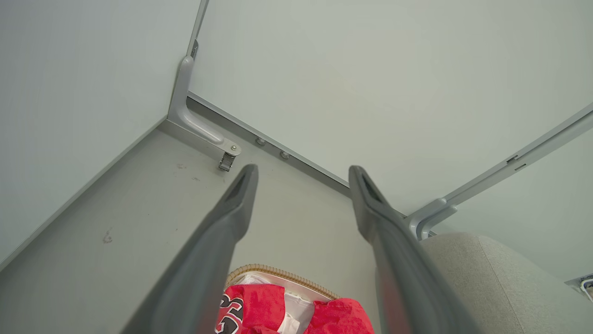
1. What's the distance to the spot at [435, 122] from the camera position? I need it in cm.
63.5 cm
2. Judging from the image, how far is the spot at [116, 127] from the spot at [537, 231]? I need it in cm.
141.3 cm
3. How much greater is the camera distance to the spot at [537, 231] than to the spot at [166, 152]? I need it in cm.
25.4 cm
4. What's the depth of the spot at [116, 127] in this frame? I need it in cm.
37.9 cm
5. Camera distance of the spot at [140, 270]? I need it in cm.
41.5 cm
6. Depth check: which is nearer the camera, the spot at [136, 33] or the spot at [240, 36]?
The spot at [136, 33]
